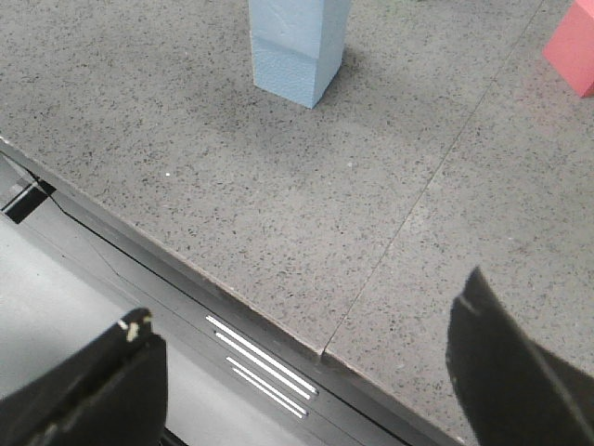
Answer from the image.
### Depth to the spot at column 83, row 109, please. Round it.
40 centimetres

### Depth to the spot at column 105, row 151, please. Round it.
37 centimetres

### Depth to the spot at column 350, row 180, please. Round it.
37 centimetres

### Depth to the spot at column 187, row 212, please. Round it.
35 centimetres

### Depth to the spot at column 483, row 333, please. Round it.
9 centimetres

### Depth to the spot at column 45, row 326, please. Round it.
123 centimetres

